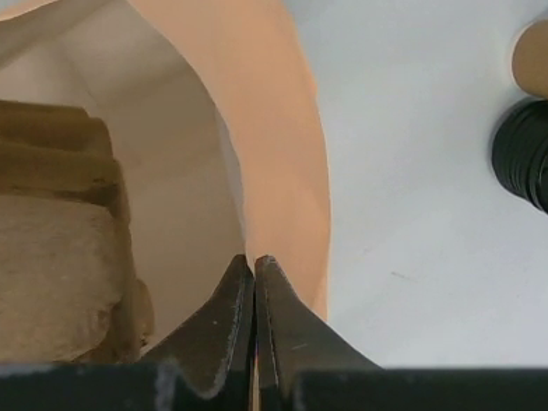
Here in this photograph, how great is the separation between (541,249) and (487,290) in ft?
0.23

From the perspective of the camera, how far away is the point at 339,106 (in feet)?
1.49

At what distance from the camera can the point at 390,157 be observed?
0.48 m

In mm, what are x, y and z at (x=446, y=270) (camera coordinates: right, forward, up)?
(169, 541, -64)

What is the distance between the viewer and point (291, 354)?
8.0cm

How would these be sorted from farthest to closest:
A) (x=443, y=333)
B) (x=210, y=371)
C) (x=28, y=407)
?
(x=443, y=333) → (x=210, y=371) → (x=28, y=407)

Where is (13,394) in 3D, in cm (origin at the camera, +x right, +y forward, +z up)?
(-1.6, 3.3, -1.1)

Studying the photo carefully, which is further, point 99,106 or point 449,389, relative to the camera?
point 99,106

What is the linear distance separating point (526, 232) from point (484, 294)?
75 millimetres

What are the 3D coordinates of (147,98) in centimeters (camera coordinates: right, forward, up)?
(-8.8, 37.6, 7.4)

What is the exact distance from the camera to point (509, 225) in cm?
54.6

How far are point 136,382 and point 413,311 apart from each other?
53.9cm

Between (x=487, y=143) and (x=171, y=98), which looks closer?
(x=171, y=98)

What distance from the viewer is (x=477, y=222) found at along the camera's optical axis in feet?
1.75

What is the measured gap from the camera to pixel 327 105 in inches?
17.77

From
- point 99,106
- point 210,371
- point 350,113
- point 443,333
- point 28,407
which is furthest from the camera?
point 443,333

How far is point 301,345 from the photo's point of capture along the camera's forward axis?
0.274 feet

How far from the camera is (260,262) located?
5.28 inches

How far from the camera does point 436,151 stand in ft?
1.63

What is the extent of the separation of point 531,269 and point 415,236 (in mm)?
151

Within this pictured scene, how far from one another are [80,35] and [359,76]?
221mm

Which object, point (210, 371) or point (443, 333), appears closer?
point (210, 371)

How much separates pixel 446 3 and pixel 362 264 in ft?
0.78
